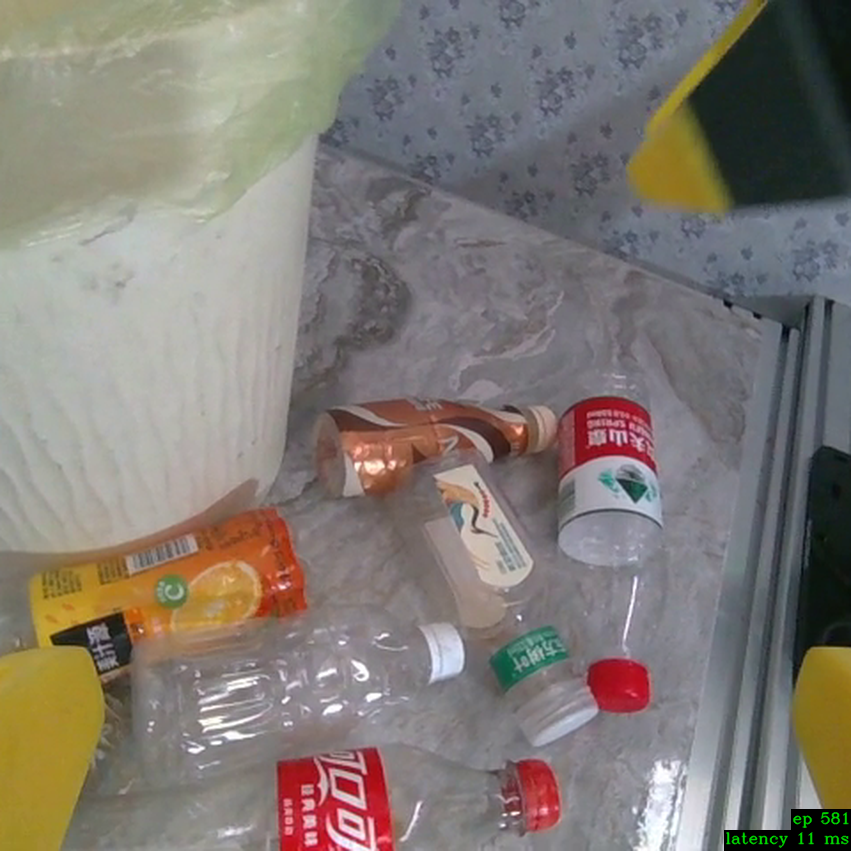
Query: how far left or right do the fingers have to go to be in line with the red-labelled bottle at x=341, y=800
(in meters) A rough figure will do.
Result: left 0.04
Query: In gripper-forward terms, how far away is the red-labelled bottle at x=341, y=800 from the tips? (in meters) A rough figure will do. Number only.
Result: 0.12
